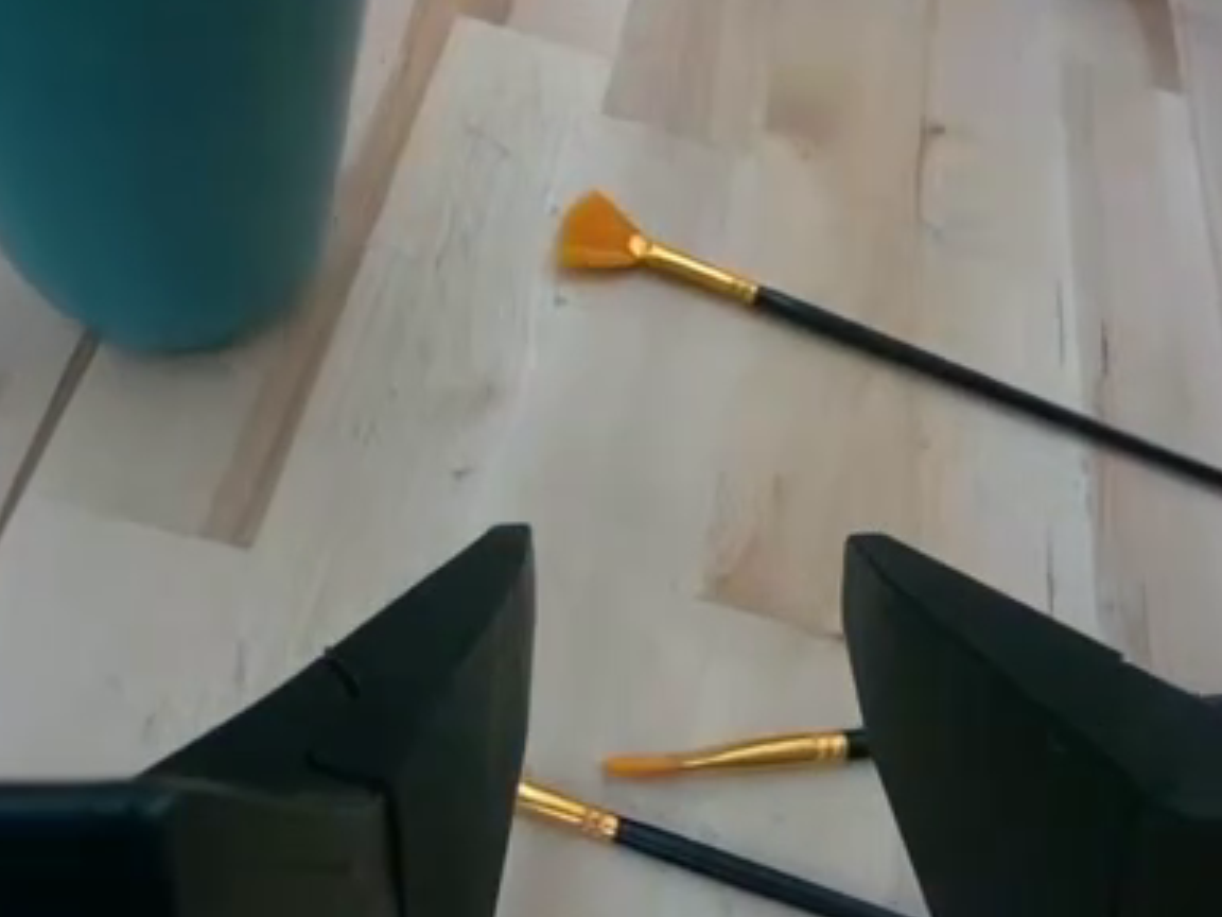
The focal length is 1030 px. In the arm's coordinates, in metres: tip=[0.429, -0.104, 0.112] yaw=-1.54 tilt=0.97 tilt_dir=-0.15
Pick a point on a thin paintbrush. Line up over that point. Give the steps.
Thin paintbrush: at (548, 807)
Where the gripper would land: (519, 781)
Gap right in the image: about 0.005 m
Gap up in the image: about -0.004 m
Image right, in the arm's axes = (cos(yaw), sin(yaw)) = (cos(-1.54), sin(-1.54)) = (0.031, -1.000)
Image up, in the arm's axes = (-sin(yaw), cos(yaw)) = (1.000, 0.031)
Move = gap right * image right + gap up * image up = 0.005 * (0.031, -1.000) + (-0.004) * (1.000, 0.031) = (-0.004, -0.005) m
Target = tip + move = (0.429, -0.104) + (-0.004, -0.005) = (0.425, -0.109) m
Distance to move = sqrt((-0.004)^2 + (-0.005)^2) = 0.006 m
Lined up before the move (within 0.02 m)? 0.006 < 0.02, so yes
